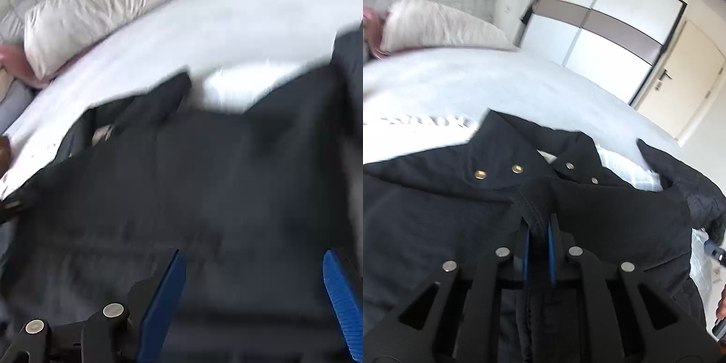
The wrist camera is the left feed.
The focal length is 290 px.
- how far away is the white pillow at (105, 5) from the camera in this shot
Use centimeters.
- 103.9 cm
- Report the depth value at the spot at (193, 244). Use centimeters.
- 18.1 cm
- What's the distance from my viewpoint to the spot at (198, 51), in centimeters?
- 52.3 cm
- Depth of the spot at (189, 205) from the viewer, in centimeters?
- 19.7 cm
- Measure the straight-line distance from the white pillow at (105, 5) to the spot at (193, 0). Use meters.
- 0.403 m
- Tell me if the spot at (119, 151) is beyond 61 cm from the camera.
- Nope
